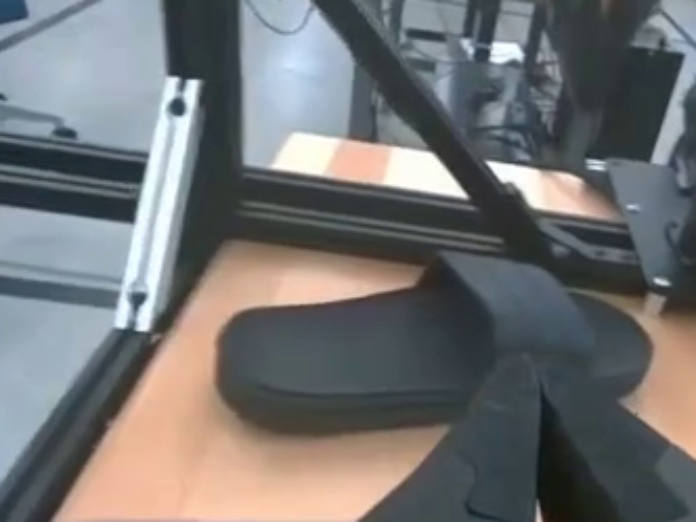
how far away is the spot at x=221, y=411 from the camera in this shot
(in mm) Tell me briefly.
353 millimeters from the camera.
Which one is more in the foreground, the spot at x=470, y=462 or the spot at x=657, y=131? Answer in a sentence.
That would be the spot at x=470, y=462.
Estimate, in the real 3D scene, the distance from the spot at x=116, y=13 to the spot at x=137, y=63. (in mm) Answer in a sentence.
My estimate is 709 millimeters.
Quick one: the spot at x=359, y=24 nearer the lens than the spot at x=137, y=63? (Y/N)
Y
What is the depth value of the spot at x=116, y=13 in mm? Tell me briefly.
Somewhere near 3509 millimeters.
